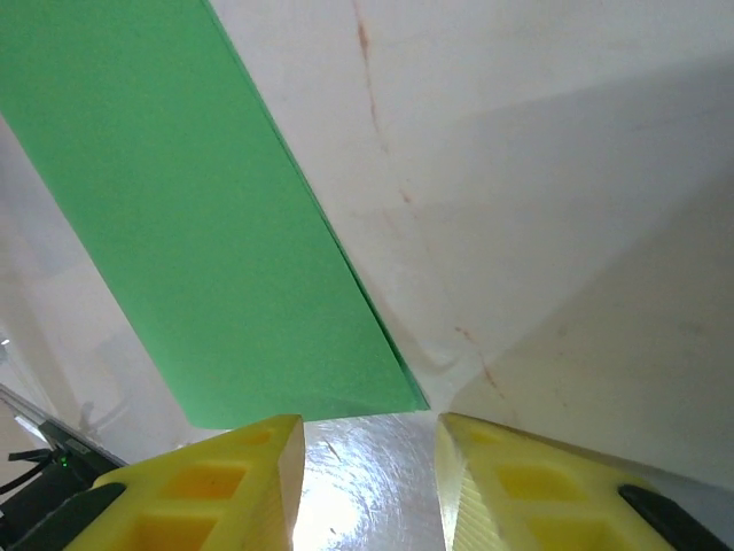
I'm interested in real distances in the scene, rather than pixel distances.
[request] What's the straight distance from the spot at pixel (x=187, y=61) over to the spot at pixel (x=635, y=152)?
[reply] About 0.076 m.
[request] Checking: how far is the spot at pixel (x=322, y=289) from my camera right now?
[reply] About 0.093 m.
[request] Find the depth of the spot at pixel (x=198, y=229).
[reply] About 0.108 m.
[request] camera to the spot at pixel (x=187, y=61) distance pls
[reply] About 0.083 m.
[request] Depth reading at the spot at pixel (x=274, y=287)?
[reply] About 0.102 m.
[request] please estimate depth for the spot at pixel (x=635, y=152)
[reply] About 0.049 m.
